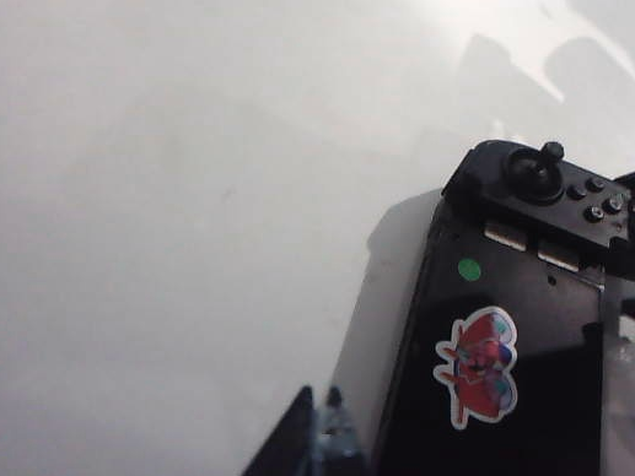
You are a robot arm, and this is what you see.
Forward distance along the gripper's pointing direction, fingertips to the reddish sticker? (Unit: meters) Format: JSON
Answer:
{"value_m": 0.094}
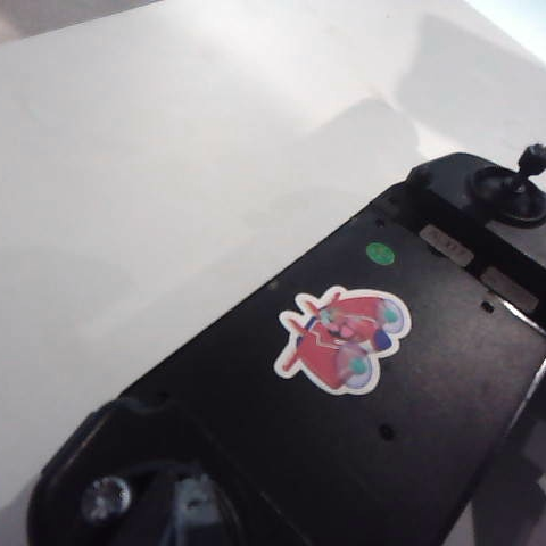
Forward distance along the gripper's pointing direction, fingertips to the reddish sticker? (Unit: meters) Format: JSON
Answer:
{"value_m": 0.066}
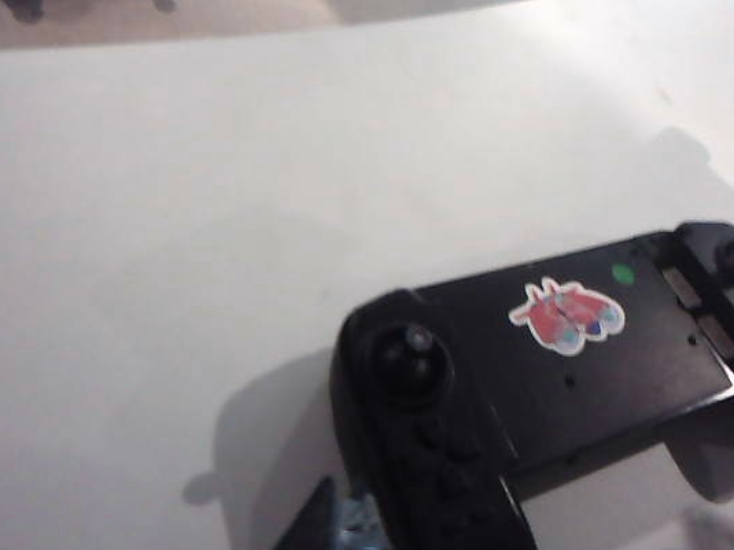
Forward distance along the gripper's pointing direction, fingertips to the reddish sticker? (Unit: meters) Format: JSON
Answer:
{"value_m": 0.148}
